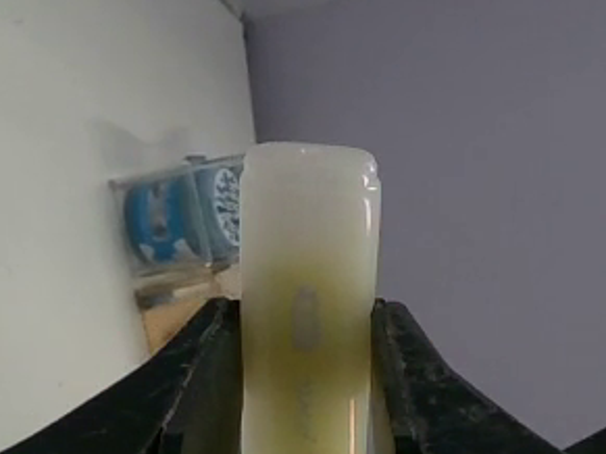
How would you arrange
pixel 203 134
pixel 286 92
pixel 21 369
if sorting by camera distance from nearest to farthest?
pixel 21 369, pixel 203 134, pixel 286 92

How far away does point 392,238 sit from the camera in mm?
905

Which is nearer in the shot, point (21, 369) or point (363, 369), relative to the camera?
point (363, 369)

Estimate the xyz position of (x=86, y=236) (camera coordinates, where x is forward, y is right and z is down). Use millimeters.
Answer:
(545, -143, 6)

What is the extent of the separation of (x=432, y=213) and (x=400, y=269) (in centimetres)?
7.1

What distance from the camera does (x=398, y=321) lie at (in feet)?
0.417

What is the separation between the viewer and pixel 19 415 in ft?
1.465

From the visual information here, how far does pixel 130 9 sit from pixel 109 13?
0.135ft

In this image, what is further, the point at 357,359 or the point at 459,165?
the point at 459,165

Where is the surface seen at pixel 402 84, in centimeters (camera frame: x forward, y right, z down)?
(93.6, 11.6, -16.4)

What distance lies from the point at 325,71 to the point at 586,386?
461 mm

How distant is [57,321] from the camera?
49.6 centimetres

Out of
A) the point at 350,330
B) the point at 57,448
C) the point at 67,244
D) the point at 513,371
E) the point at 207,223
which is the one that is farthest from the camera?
the point at 513,371

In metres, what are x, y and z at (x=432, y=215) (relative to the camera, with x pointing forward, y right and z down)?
(0.895, 0.143, -0.013)

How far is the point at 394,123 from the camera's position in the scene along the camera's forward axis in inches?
36.63

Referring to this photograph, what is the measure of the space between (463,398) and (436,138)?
2.742 ft

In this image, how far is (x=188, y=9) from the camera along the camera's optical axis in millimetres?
795

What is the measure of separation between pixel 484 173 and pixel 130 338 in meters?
0.466

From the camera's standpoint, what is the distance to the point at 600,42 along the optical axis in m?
0.866

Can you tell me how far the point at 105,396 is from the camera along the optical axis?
3.89 inches

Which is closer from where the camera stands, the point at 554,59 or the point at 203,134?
the point at 203,134

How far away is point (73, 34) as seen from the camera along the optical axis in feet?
1.910
